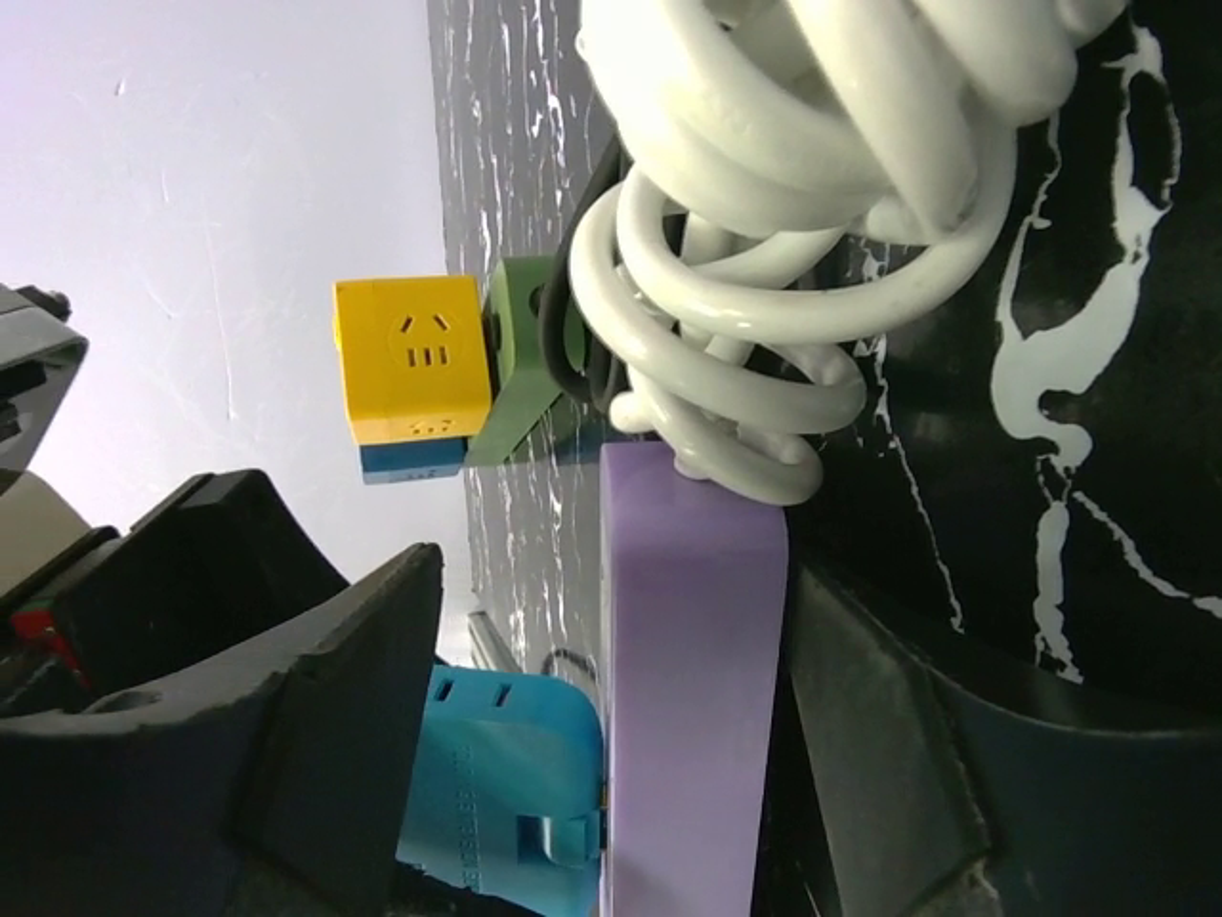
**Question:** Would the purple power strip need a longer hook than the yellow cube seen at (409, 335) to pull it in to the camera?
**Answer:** No

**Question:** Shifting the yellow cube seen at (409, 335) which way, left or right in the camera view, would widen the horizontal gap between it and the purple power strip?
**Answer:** Left

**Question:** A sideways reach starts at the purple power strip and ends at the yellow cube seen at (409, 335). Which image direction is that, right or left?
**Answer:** Left

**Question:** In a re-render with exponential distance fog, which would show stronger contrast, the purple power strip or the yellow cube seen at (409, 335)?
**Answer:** The purple power strip

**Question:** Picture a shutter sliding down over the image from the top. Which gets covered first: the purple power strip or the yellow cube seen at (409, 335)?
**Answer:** The yellow cube

